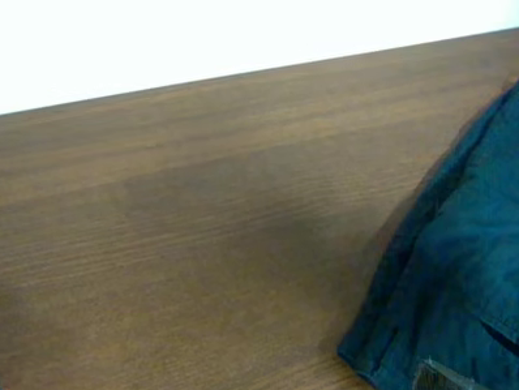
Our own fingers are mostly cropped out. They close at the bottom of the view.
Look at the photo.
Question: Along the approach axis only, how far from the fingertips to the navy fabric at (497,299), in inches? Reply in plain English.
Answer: 8.3 inches from the fingertips.

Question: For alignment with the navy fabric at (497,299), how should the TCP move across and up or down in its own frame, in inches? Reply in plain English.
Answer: You'd move 9.1 inches to the right and 4.8 inches down.

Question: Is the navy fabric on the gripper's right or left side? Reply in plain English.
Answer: For the navy fabric, it's right.

